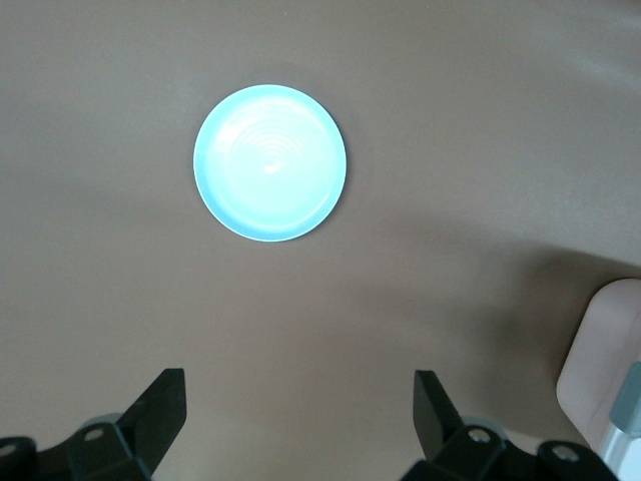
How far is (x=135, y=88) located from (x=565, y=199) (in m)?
0.55

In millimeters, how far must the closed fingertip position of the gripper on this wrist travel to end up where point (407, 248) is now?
351

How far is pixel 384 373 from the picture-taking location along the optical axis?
0.52m

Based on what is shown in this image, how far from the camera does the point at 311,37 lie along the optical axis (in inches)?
17.93

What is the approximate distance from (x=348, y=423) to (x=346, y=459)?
2.27 inches

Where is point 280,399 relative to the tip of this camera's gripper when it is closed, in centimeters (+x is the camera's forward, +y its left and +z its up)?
(37.5, 4.9, -15.3)

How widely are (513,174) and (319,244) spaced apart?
25.0cm

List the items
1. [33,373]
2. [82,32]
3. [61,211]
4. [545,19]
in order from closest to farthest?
1. [545,19]
2. [82,32]
3. [61,211]
4. [33,373]

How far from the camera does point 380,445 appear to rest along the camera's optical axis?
54.2 cm

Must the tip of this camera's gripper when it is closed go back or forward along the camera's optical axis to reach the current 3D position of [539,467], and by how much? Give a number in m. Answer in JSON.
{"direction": "back", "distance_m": 0.068}

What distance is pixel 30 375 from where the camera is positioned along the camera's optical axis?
55.8 centimetres

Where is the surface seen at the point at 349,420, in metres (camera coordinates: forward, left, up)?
(0.538, -0.035, -0.244)

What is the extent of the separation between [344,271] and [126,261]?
29.1cm

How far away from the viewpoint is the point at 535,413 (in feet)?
1.70

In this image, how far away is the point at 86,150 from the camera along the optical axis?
1.626 feet

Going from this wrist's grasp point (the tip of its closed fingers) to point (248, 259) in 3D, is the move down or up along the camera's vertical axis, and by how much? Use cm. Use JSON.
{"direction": "up", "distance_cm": 4.4}

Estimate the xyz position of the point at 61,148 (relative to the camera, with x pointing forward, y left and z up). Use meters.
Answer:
(0.497, 0.339, 0.124)

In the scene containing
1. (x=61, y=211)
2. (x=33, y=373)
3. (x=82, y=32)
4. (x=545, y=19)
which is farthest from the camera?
(x=33, y=373)

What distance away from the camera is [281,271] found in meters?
0.51

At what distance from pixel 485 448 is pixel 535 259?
17.52 inches

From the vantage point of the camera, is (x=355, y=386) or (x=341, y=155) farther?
(x=355, y=386)

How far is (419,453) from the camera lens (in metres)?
0.54

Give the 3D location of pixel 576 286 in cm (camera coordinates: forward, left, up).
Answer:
(48.5, -31.8, -5.2)

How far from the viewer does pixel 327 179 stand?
1.552ft

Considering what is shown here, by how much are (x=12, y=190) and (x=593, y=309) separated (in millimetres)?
755

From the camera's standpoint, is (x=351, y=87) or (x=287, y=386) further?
(x=287, y=386)
